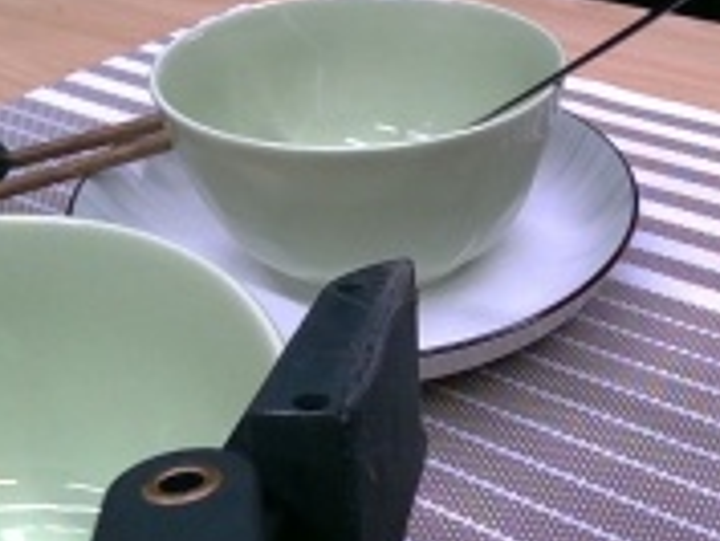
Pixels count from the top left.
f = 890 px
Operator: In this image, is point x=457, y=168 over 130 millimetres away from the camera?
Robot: Yes.
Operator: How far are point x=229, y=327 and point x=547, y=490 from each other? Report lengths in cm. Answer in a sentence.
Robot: A string stretched from point x=229, y=327 to point x=547, y=490 would measure 10.7 centimetres.
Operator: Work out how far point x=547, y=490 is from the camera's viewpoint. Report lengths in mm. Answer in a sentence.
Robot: Measured from the camera, point x=547, y=490 is 220 millimetres away.
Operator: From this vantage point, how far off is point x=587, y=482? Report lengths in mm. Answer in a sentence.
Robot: From the viewpoint of this photo, point x=587, y=482 is 221 millimetres away.
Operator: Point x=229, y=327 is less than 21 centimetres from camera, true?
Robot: Yes.
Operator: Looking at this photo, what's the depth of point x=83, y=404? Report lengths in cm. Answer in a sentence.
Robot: The range from the camera to point x=83, y=404 is 18.5 centimetres.
